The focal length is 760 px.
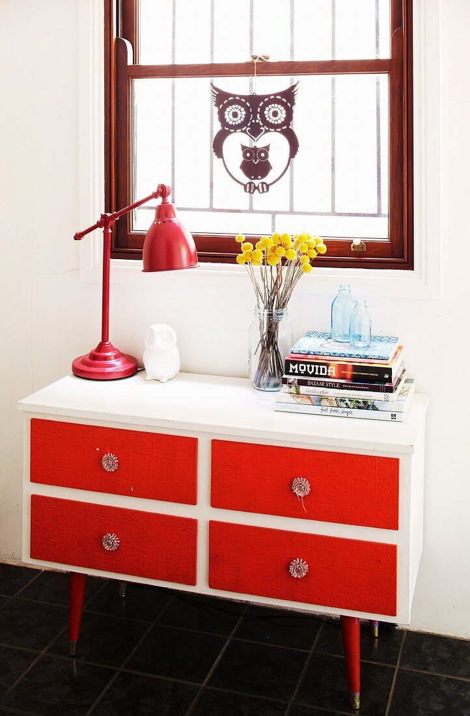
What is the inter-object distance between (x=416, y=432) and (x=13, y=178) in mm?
1610

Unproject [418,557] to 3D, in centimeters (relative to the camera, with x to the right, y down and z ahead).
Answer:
(55, 60, 229)

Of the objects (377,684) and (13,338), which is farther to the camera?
(13,338)

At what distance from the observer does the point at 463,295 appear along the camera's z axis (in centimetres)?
223

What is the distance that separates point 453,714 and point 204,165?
1.78 meters

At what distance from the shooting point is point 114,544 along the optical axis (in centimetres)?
213

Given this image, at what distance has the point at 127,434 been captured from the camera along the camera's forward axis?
81.7 inches

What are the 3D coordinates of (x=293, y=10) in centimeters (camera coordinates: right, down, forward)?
(18, -107, 234)

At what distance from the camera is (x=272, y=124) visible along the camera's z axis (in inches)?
94.2

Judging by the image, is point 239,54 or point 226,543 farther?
point 239,54

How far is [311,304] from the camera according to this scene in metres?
2.39

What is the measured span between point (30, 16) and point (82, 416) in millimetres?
1369

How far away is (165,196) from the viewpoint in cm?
222

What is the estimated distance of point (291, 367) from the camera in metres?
2.08

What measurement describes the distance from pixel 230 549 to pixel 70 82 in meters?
1.58

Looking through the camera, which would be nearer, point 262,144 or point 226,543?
point 226,543

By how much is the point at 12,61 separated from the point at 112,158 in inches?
18.7

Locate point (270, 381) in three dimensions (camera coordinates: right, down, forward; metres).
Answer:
(0.11, 0.07, 2.28)

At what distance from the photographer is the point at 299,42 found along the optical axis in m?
2.35

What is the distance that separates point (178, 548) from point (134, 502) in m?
0.17

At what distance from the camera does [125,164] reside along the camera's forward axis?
8.32ft
